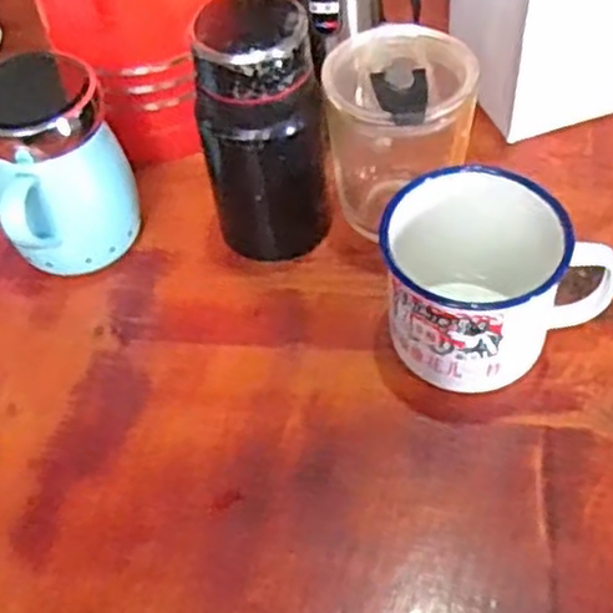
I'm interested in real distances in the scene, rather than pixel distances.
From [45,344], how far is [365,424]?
204 mm

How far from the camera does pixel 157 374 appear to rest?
512 mm

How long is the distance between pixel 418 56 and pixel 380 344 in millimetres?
171

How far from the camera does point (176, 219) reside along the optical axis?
1.928ft

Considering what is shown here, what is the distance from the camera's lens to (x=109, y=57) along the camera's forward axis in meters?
0.559

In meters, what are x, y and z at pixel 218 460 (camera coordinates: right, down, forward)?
(-0.047, 0.083, 0.475)

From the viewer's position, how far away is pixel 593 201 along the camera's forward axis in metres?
0.568

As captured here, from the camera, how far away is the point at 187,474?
0.472 m

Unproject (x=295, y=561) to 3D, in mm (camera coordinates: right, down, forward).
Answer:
(-5, 128, 442)

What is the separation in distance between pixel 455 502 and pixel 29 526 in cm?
22.5

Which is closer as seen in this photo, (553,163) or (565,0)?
(565,0)

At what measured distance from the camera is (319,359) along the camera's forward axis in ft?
1.667

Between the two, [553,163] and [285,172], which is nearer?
[285,172]

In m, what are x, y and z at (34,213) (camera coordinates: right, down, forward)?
(-0.157, -0.054, 0.501)

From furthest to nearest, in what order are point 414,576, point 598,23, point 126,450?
point 598,23 → point 126,450 → point 414,576

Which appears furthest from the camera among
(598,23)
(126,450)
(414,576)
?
(598,23)

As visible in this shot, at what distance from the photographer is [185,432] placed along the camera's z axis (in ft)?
1.597

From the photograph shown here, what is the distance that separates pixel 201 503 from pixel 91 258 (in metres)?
0.176

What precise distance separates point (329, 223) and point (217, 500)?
0.658 feet

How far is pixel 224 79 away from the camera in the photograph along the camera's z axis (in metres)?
0.458

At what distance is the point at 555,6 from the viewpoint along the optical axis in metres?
0.523

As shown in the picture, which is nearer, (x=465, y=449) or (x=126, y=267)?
(x=465, y=449)

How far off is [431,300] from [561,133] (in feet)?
0.780
